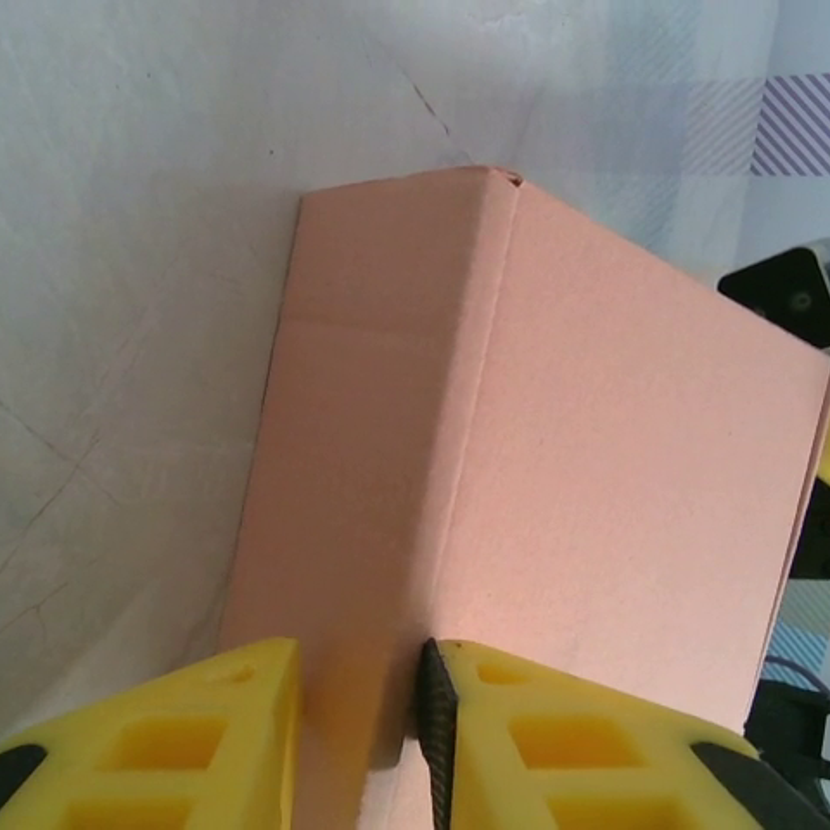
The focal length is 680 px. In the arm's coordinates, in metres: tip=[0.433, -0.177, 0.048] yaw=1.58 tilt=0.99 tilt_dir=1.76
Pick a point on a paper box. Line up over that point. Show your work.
Paper box: at (595, 450)
Going straight down, the gripper lands at: (364, 674)
Error right in the image ≈ 0.045 m
Error up in the image ≈ 0.022 m
Image right, in the arm's axes = (cos(yaw), sin(yaw)) = (cos(1.58), sin(1.58)) = (-0.009, 1.000)
Image up, in the arm's axes = (-sin(yaw), cos(yaw)) = (-1.000, -0.009)
Move = error right × image right + error up × image up = 0.045 × (-0.009, 1.000) + 0.022 × (-1.000, -0.009) = (-0.022, 0.045) m
New position = tip + move = (0.433, -0.177) + (-0.022, 0.045) = (0.411, -0.132) m
Distance to move = √((-0.022)² + 0.045²) = 0.050 m
Already lined up (within 0.02 m)? 0.050 ≥ 0.02, so no
